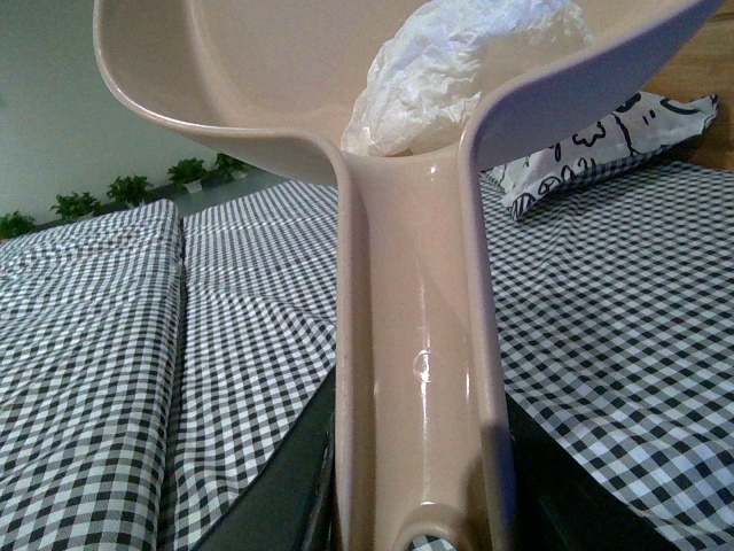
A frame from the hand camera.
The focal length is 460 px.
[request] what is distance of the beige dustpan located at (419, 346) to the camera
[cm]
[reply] 9.0
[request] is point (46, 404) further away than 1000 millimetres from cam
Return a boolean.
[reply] False
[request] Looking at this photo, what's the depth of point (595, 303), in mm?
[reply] 577
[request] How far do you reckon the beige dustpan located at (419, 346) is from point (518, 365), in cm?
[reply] 46.0
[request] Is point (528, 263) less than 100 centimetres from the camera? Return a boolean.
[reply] True
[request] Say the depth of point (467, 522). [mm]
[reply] 73
